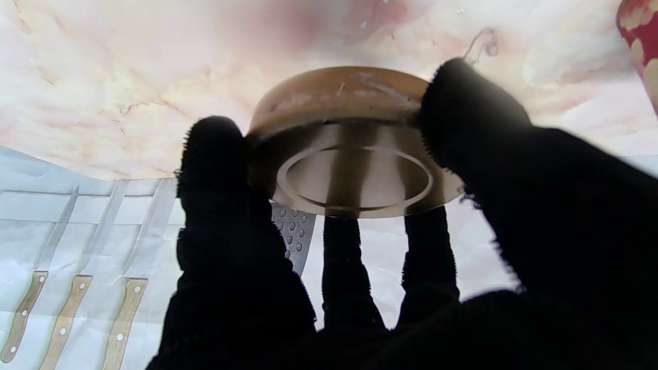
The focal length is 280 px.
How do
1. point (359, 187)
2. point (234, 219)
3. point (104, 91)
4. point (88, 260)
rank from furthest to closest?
point (88, 260)
point (104, 91)
point (359, 187)
point (234, 219)

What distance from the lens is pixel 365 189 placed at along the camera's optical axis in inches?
4.97

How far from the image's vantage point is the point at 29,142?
358 mm

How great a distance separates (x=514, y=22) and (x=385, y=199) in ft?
0.517

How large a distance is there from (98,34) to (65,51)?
1.68 inches

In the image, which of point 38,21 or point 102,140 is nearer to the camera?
point 38,21

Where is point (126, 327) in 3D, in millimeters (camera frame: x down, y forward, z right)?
(197, 374, -281)

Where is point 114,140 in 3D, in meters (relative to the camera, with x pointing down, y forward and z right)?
(-0.053, 0.353, -0.278)

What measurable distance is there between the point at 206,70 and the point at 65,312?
43.0 cm

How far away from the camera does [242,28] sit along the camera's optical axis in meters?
0.193

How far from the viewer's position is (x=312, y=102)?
79 mm

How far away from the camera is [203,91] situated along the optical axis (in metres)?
0.260

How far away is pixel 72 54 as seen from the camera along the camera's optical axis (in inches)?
8.51

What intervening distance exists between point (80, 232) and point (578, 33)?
0.670m

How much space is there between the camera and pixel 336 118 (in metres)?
0.076

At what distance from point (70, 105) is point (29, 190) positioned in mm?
374

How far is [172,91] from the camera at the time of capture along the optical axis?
0.260 metres

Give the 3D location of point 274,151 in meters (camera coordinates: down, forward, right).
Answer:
(-0.010, 0.094, -0.020)

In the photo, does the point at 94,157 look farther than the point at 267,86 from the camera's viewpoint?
Yes

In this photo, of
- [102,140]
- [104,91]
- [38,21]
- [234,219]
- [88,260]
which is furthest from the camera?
[88,260]

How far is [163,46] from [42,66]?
11.4 centimetres

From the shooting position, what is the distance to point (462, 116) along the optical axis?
64mm

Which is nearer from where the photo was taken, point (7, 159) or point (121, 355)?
point (121, 355)
